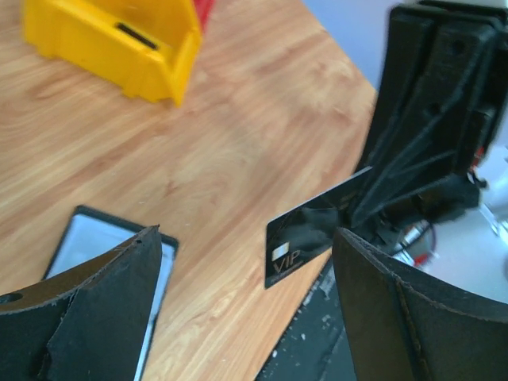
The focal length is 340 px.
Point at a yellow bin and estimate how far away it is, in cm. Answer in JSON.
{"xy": [132, 39], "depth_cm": 32.4}
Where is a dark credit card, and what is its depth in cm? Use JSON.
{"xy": [300, 232], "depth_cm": 19.5}
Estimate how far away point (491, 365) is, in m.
0.05
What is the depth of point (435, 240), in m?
0.59
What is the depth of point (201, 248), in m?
0.37
